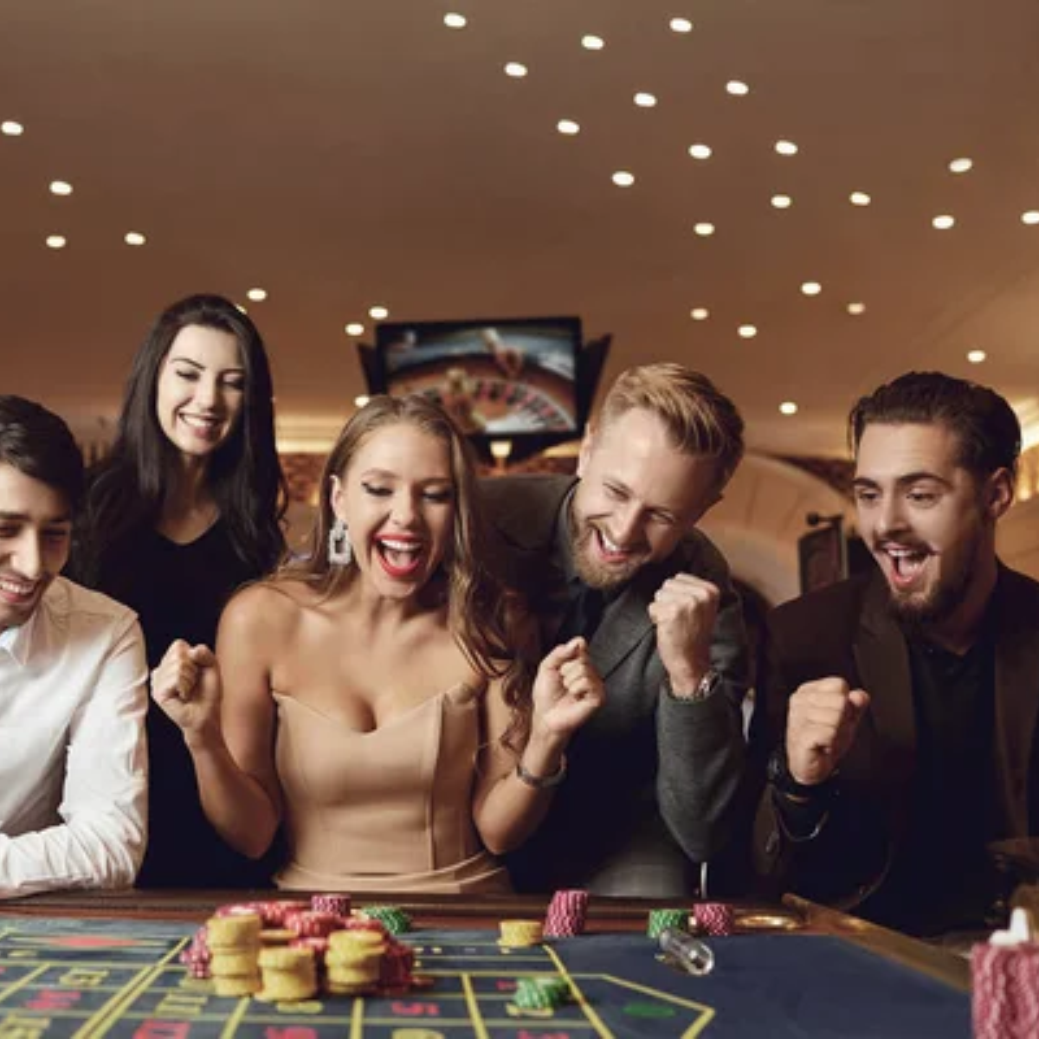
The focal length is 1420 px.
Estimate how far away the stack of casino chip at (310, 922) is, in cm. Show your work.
Edges: (284, 923), (343, 924)
Physical size ≈ 6.1 cm
Apparent size = √((343 − 284)² + (924 − 923)²) = 59 px
Depth = focal length × physical size / apparent size = 1420 × 6.1 / 59 = 146.8 cm
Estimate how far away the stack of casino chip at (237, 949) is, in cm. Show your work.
Edges: (234, 913), (234, 996)
Physical size ≈ 7.9 cm
Apparent size = 996 − 913 = 83 px
Depth = focal length × physical size / apparent size = 1420 × 7.9 / 83 = 135.2 cm
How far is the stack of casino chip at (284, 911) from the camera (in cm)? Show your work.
Edges: (257, 911), (310, 906)
Physical size ≈ 5.9 cm
Apparent size = √((310 − 257)² + (911 − 906)²) = 53 px
Depth = focal length × physical size / apparent size = 1420 × 5.9 / 53 = 158.1 cm
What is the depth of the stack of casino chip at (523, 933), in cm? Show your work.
Edges: (498, 933), (542, 933)
Physical size ≈ 5.0 cm
Apparent size = 542 − 498 = 44 px
Depth = focal length × physical size / apparent size = 1420 × 5.0 / 44 = 161.4 cm
